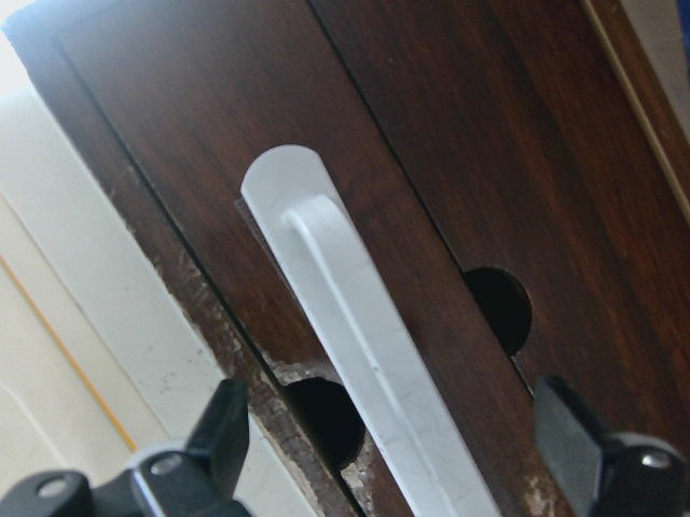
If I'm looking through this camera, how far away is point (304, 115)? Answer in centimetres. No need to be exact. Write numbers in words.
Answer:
eighteen centimetres
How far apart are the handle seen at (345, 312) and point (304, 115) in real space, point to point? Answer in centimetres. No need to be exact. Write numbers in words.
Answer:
seven centimetres
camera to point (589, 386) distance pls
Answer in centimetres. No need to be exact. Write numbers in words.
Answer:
twenty-one centimetres
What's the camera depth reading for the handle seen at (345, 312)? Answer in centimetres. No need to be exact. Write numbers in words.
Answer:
fifteen centimetres
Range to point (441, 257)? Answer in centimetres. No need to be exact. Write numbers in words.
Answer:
nineteen centimetres
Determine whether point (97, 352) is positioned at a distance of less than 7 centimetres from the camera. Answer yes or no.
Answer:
no
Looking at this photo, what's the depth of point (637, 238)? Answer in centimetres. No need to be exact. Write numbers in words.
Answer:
twenty-one centimetres
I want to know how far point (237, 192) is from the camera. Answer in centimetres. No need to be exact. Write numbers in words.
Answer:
seventeen centimetres
